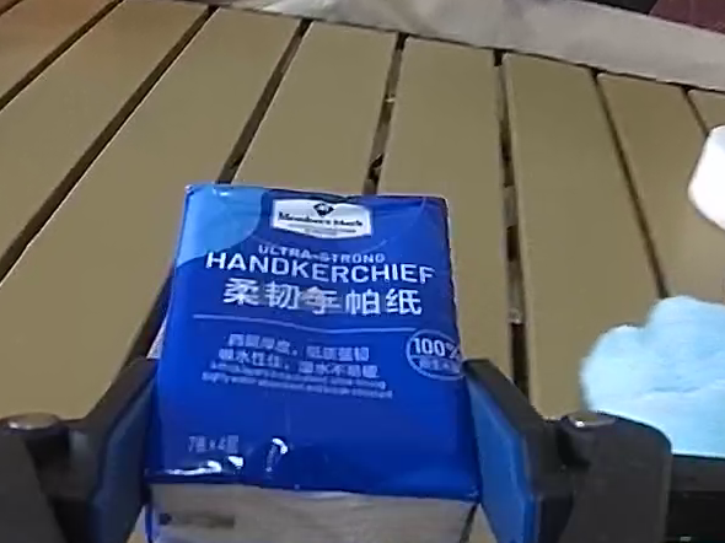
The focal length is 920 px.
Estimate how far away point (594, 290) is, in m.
0.34
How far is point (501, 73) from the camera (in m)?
0.53
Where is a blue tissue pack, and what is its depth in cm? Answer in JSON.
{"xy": [311, 423], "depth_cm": 13.2}
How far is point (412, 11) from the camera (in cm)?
58.4
